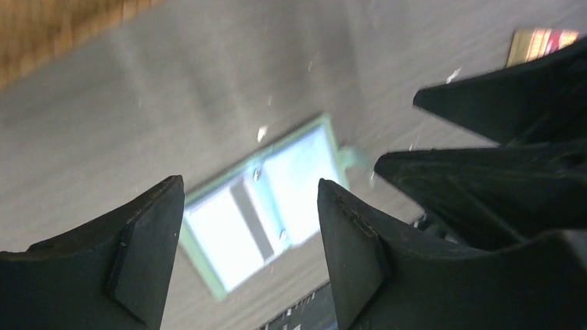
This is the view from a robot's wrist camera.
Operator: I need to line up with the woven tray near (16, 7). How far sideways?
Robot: 12.7 cm left or so.
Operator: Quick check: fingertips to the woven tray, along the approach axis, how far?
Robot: About 9.3 cm along the axis.
